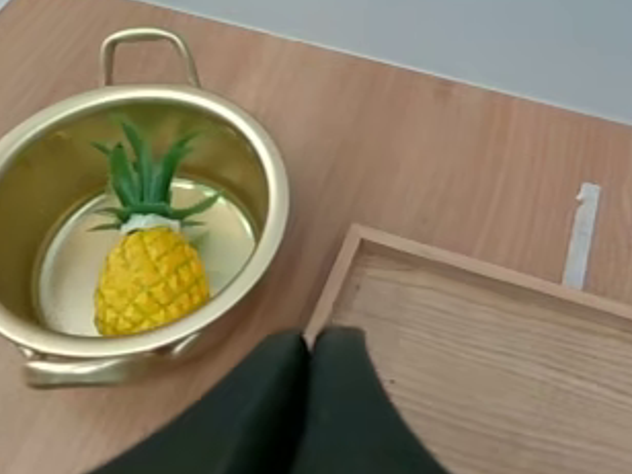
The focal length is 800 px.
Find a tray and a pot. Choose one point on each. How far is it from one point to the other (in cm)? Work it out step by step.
Tray: at (555, 399), depth ~ 41.0 cm
Pot: at (25, 255), depth ~ 43.0 cm
Gap in the image plane ~ 29.2 cm
Depth gap = 43.0 - 41.0 = 2.0 cm
Total distance = sqrt(gap in the image plane**2 + depth gap**2) = sqrt(29.2**2 + 2.0**2) = 29.3 cm
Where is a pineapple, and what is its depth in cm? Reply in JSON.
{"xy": [154, 275], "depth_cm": 39.0}
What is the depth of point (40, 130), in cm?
42.8
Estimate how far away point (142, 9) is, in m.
0.59
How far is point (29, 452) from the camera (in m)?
0.39
